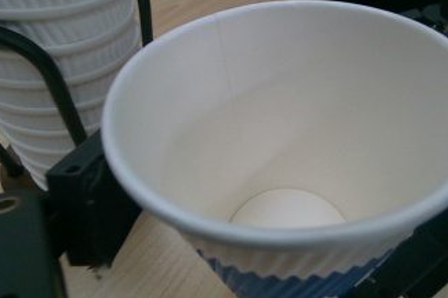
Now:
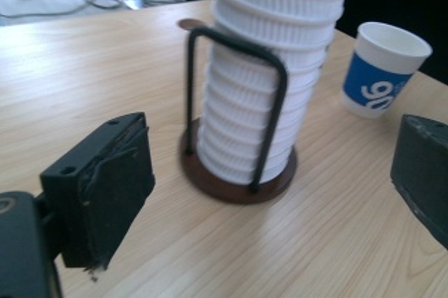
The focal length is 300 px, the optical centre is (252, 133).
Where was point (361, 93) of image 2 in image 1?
hidden
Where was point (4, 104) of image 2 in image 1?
out of view
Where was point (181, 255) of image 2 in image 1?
out of view
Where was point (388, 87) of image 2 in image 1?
hidden
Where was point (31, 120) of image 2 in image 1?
out of view
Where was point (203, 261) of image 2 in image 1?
out of view
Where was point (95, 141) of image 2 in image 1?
on the gripper
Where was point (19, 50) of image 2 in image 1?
out of view
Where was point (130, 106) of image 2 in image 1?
out of view
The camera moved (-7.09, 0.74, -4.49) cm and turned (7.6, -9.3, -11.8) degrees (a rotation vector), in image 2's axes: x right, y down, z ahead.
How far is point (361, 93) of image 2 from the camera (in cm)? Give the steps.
In image 1: hidden, so can't triangulate
Depth by eye ~ 34.1 cm
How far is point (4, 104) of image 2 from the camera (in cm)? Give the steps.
In image 1: out of view, so can't triangulate
Depth by eye ~ 26.9 cm
